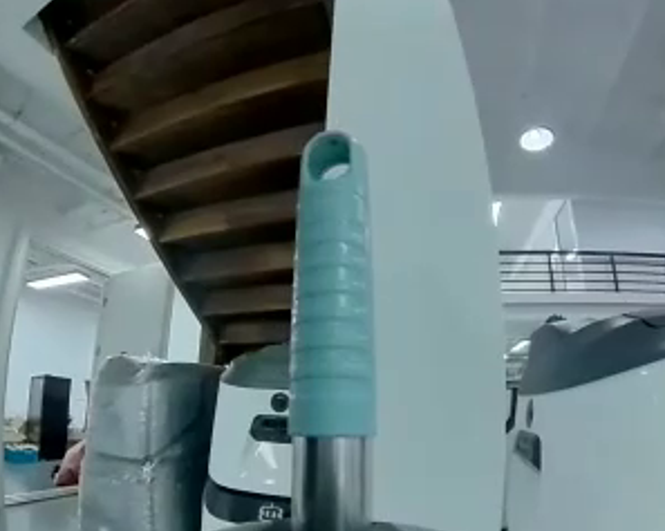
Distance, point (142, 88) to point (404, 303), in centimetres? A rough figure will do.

176 cm

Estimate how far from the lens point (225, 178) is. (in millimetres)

1592 mm

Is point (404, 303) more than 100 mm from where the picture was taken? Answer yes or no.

yes

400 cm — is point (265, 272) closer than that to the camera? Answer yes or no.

yes

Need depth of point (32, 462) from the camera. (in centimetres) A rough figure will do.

265 cm

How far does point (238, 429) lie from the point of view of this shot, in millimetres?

847 mm

